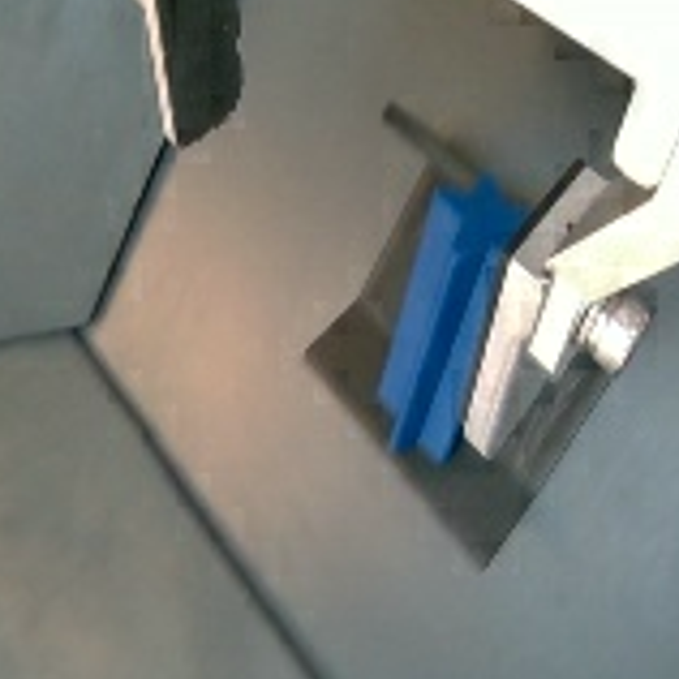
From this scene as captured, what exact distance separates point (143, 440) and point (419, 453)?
20.2 cm

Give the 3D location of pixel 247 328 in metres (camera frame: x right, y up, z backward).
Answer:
(-0.056, 0.005, -0.406)

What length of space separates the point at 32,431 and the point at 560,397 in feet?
1.076

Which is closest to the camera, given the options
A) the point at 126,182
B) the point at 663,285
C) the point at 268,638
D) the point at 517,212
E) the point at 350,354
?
the point at 517,212

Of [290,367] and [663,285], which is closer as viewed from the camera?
[663,285]

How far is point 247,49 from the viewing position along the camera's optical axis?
40.2 centimetres

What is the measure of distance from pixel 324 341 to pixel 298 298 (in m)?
0.046

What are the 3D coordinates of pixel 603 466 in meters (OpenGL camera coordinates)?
(0.124, -0.045, -0.320)

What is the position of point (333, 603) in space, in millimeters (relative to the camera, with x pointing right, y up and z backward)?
(-4, -115, -384)

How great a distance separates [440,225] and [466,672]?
18.6 cm

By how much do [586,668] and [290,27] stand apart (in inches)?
11.83

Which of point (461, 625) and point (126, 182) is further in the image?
point (126, 182)

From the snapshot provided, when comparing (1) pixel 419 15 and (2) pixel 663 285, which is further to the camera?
(1) pixel 419 15

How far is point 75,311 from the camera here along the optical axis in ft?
1.492

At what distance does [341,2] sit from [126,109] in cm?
14.2

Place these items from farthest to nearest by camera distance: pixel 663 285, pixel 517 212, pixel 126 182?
pixel 126 182, pixel 663 285, pixel 517 212

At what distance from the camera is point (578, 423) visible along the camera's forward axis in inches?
12.53

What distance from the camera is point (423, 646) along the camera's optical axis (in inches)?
14.18

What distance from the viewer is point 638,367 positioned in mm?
313

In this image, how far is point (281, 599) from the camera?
1.309 feet

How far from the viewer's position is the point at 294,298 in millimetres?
392

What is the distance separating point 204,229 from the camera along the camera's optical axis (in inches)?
16.52

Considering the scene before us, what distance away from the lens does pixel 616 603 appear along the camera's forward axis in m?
0.318
